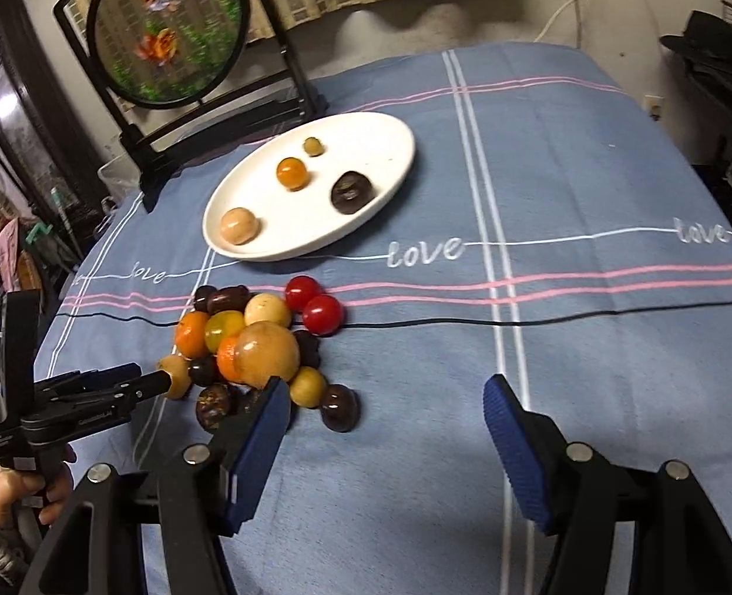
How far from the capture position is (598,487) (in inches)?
2.29

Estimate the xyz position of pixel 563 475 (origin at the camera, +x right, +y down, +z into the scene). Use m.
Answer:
(0.045, 0.042, 0.068)

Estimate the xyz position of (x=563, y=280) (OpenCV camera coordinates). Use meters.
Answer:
(0.139, -0.012, 0.228)

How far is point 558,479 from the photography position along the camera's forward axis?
0.067 meters

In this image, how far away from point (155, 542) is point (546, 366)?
0.323 meters

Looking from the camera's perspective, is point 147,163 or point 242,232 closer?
point 242,232

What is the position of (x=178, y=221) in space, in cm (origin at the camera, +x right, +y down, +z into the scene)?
(-27.8, -11.0, 47.4)

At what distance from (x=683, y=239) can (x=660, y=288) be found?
62 mm

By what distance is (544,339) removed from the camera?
8.34 inches

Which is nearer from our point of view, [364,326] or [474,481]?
[474,481]

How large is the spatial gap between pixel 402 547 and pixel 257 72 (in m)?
1.307

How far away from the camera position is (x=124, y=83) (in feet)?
1.403

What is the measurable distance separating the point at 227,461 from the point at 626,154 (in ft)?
1.290

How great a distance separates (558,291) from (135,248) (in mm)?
570

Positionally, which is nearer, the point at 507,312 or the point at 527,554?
the point at 527,554

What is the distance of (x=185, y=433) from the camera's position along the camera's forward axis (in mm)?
267

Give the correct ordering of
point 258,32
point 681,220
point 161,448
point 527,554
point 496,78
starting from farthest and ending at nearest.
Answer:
point 258,32
point 496,78
point 161,448
point 681,220
point 527,554

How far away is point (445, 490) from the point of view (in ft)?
0.603

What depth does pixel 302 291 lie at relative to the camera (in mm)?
286

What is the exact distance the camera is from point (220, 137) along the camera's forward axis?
1.764 ft

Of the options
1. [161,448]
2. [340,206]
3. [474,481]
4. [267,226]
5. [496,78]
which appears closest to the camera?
[474,481]

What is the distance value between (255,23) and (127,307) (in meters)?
0.849

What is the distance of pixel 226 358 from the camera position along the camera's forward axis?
252 millimetres
